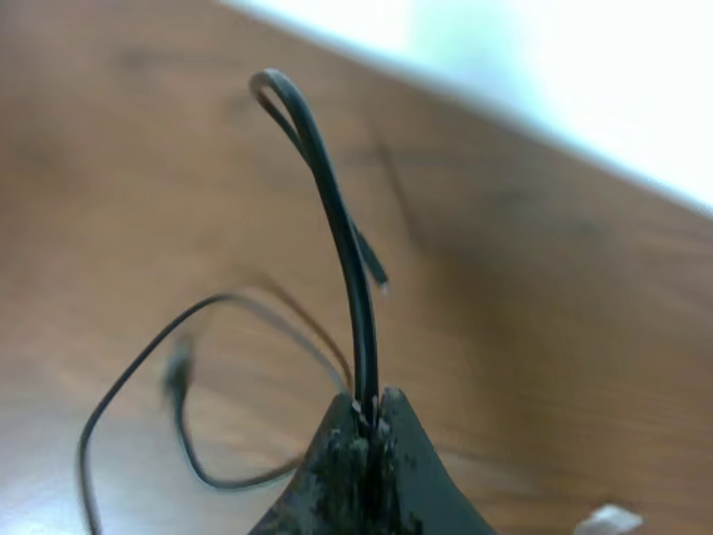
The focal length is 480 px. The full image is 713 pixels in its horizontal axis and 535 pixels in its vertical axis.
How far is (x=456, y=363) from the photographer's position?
0.391 metres

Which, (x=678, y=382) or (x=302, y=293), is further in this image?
(x=678, y=382)

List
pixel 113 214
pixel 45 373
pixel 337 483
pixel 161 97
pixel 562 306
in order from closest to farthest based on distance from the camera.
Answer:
pixel 337 483, pixel 45 373, pixel 113 214, pixel 161 97, pixel 562 306

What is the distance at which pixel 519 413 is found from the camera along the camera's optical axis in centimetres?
39.1

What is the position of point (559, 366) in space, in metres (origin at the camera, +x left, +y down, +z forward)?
(-0.173, 0.084, 0.409)

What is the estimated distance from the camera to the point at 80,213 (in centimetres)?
35.9

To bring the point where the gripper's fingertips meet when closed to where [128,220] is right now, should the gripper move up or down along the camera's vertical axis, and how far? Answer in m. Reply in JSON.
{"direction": "up", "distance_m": 0.070}

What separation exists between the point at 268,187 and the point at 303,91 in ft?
0.319

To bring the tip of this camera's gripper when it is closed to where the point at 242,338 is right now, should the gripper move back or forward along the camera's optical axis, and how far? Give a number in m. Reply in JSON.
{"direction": "forward", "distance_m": 0.267}

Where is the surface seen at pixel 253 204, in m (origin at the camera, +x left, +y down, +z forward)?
(0.083, -0.051, 0.388)

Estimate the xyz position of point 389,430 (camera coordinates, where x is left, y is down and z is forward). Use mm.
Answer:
(-5, 26, 76)

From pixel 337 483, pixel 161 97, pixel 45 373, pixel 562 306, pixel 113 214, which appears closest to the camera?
pixel 337 483

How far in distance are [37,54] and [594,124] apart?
18.38 inches

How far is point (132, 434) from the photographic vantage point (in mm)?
331

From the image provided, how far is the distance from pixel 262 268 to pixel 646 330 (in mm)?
348

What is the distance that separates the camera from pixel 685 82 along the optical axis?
35.1 cm

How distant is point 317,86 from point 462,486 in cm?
35.2

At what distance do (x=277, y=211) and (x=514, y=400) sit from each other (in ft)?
0.812

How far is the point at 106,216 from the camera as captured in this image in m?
0.363

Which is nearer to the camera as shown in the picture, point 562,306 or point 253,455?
point 253,455

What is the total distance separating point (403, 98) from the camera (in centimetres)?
44.0

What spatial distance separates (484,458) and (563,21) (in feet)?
1.083

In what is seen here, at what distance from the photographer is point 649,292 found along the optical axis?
446 millimetres

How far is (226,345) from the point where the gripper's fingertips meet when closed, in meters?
0.281

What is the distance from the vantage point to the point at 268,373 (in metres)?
0.359

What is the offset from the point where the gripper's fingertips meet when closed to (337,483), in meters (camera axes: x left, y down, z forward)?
(0.003, -0.007, -0.033)

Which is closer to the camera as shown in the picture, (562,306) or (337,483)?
(337,483)
